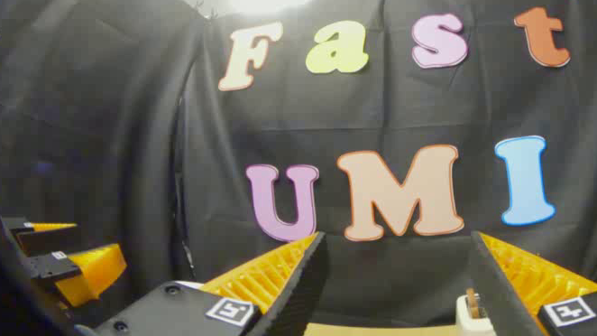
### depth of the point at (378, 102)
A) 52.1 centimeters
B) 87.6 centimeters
B

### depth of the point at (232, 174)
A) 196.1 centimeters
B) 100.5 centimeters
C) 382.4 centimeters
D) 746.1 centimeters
B

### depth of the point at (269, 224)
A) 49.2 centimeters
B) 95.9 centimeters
B

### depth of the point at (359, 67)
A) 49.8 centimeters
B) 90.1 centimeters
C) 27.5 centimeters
B

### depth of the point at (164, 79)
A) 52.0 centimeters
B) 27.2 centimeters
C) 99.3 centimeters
C

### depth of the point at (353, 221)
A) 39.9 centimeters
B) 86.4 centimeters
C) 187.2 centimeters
B

